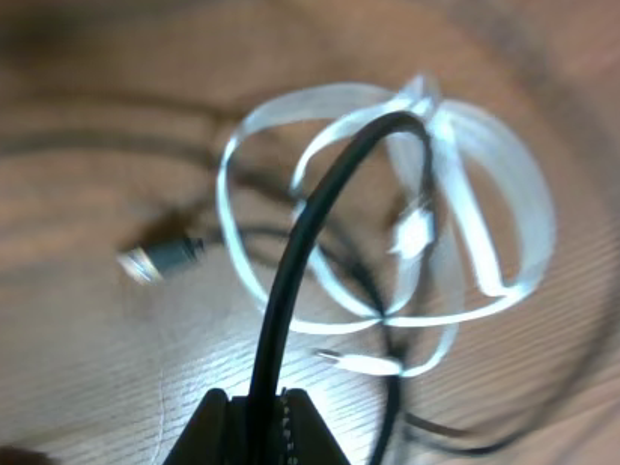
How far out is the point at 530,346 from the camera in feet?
0.914

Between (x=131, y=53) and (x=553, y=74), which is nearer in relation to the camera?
(x=131, y=53)

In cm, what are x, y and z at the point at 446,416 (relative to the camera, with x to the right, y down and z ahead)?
(7.2, 9.8, 26.6)

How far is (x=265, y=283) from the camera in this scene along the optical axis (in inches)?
9.01

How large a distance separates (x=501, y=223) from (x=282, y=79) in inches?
5.37

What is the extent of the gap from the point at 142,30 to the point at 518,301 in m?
0.231

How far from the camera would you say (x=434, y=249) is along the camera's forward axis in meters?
0.255

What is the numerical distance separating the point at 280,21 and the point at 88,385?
0.185 meters

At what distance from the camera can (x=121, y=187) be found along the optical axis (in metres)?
0.205

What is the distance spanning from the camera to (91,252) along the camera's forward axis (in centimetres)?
20.3

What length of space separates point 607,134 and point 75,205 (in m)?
0.275

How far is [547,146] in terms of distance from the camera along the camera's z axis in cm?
27.1

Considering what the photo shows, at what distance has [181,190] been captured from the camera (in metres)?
0.213

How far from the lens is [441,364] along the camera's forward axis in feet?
0.860

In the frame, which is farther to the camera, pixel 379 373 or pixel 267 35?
pixel 379 373

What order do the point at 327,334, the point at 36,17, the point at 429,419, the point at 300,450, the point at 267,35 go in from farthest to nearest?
1. the point at 429,419
2. the point at 327,334
3. the point at 267,35
4. the point at 36,17
5. the point at 300,450

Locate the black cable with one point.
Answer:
(303, 244)

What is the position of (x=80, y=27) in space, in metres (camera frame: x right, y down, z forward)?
(-0.095, -0.085, 0.195)
